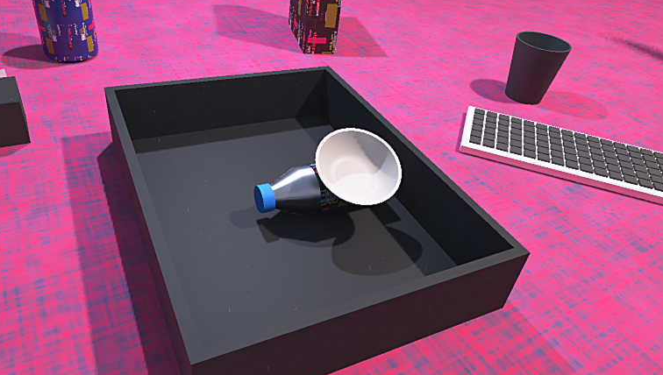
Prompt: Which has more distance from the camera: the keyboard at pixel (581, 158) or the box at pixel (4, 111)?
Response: The keyboard is more distant.

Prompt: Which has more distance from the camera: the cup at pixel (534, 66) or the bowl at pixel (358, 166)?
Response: The cup is more distant.

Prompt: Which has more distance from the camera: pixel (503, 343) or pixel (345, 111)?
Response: Pixel (345, 111) is more distant.

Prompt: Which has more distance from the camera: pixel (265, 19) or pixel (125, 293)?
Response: Pixel (265, 19) is more distant.

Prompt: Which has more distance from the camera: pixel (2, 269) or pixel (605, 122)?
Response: Pixel (605, 122) is more distant.

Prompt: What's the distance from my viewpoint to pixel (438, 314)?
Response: Its depth is about 43.8 cm.

